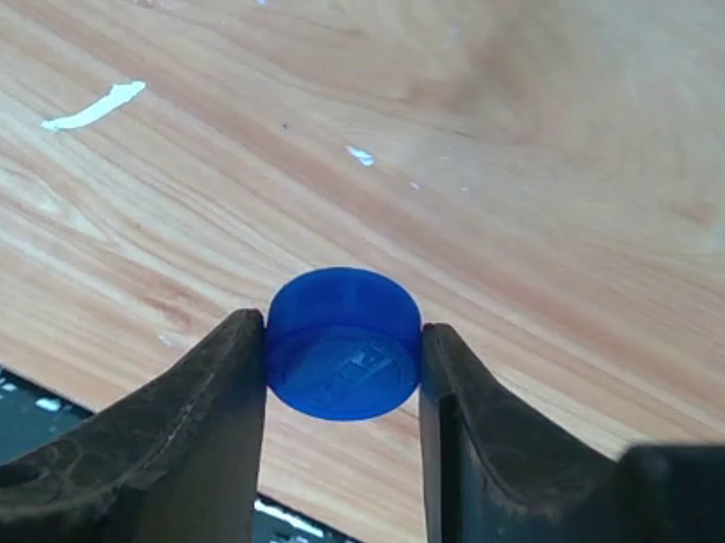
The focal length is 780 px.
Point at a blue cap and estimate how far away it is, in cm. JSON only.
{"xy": [345, 318], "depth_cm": 13.3}
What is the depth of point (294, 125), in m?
0.196
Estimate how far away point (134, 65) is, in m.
0.194
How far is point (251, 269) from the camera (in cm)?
22.3
